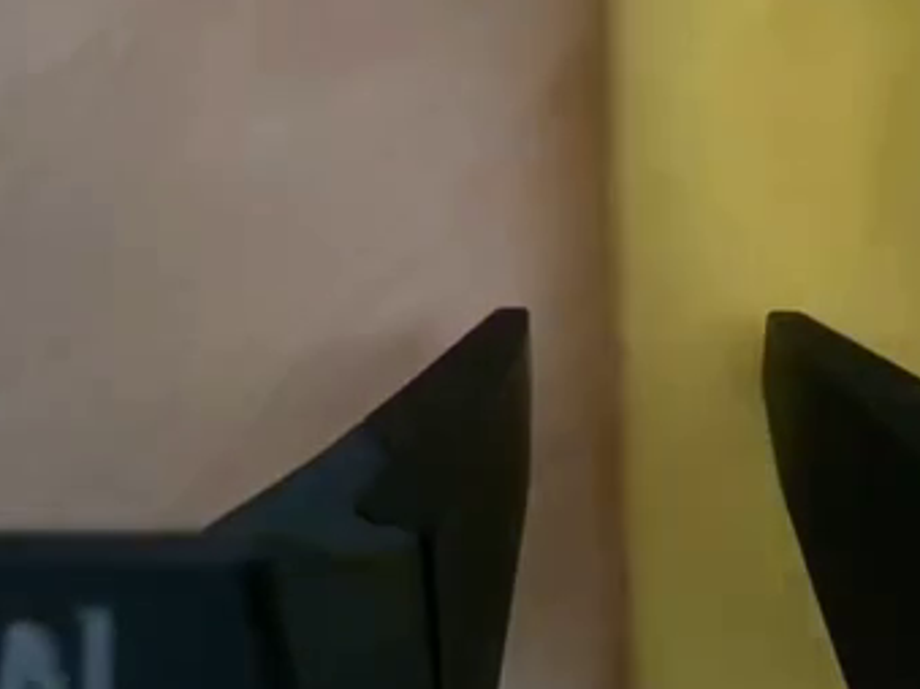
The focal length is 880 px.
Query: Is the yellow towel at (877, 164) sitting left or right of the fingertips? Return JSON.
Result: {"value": "right"}
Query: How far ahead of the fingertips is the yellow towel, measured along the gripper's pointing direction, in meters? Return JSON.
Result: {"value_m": 0.056}
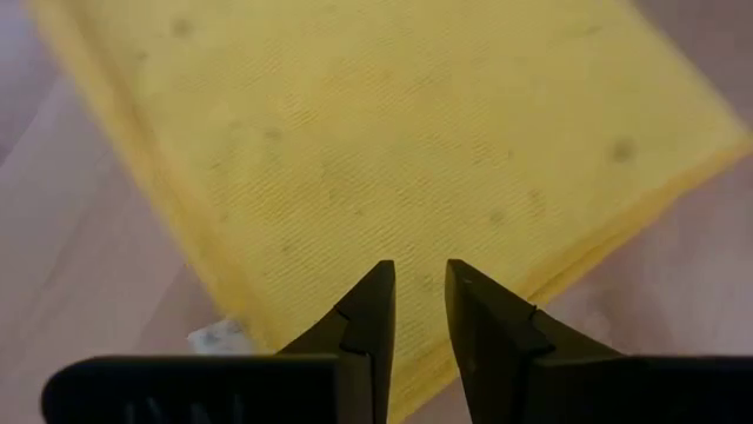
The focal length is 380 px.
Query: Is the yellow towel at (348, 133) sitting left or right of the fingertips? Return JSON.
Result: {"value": "left"}
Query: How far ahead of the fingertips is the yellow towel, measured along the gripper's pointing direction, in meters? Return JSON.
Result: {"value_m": 0.057}
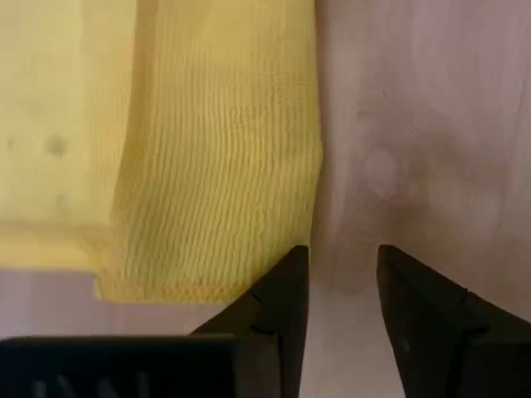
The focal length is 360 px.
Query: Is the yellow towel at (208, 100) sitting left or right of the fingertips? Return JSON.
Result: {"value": "left"}
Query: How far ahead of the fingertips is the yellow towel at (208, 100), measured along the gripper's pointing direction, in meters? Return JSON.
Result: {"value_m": 0.024}
